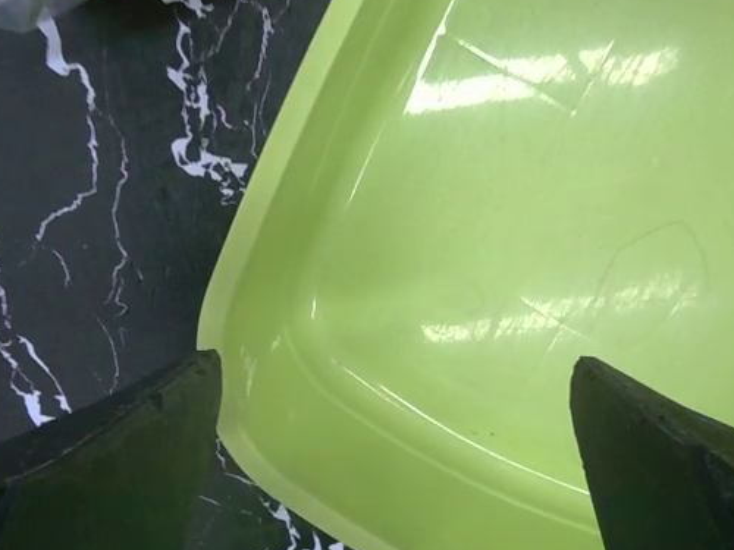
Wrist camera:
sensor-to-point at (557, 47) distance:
26.5 cm
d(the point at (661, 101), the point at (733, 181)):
5.0 cm
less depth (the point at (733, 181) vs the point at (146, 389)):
the point at (146, 389)
